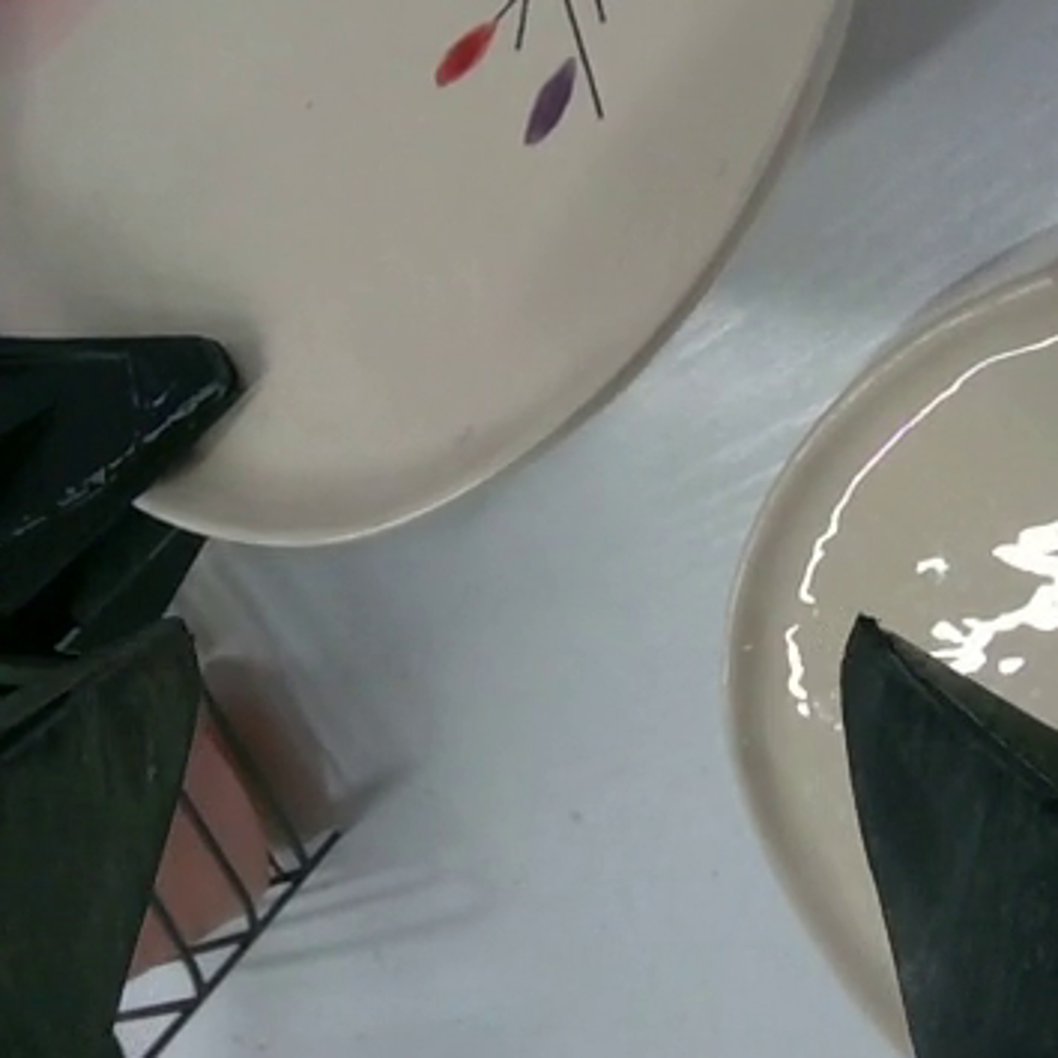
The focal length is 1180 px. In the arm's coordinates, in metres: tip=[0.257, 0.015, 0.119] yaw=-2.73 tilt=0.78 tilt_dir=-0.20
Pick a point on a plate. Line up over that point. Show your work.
Plate: at (401, 94)
Going straight down, the gripper lands at: (873, 415)
Error right in the image ≈ -0.084 m
Error up in the image ≈ 0.054 m
Image right, in the arm's axes = (cos(yaw), sin(yaw)) = (cos(-2.73), sin(-2.73)) = (-0.916, -0.400)
Image up, in the arm's axes = (-sin(yaw), cos(yaw)) = (0.400, -0.916)
Move = error right · image right + error up · image up = -0.084 · (-0.916, -0.400) + 0.054 · (0.400, -0.916) = (0.099, -0.016) m
Goal = tip + move = (0.257, 0.015) + (0.099, -0.016) = (0.356, -0.001) m
Length of the move = √(0.099² + (-0.016)²) = 0.100 m
Lined up before the move (within 0.02 m)? 0.100 ≥ 0.02, so no
